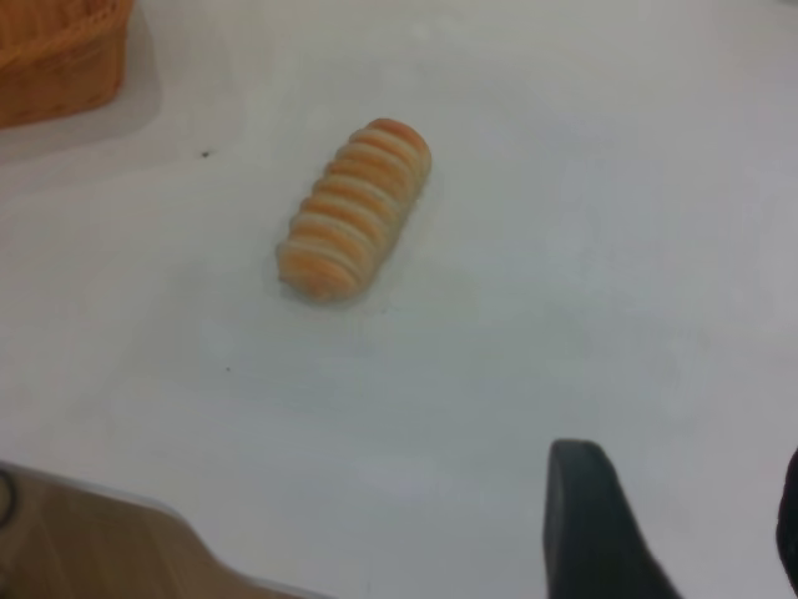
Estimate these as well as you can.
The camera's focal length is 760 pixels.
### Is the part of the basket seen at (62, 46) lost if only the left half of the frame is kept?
no

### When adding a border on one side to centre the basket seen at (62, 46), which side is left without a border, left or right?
right

